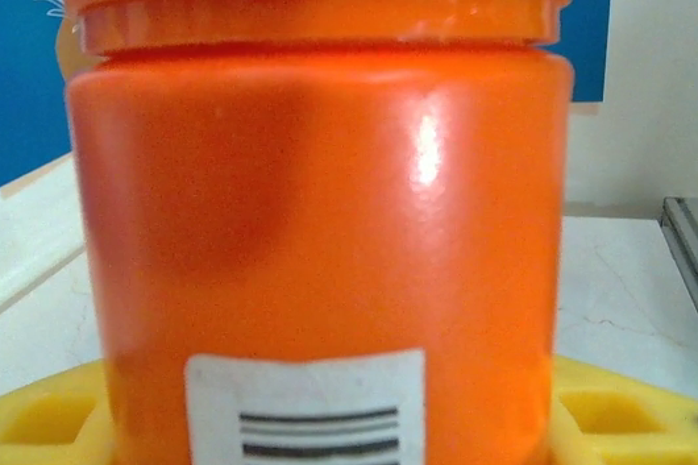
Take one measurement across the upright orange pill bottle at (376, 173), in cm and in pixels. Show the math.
Physical size ≈ 5.2 cm
Edge pixels: (78, 173), (564, 173)
Apparent size = 564 − 78 = 486 px
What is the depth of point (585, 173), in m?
0.65
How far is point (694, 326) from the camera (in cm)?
43.0
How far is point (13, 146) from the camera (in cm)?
62.3
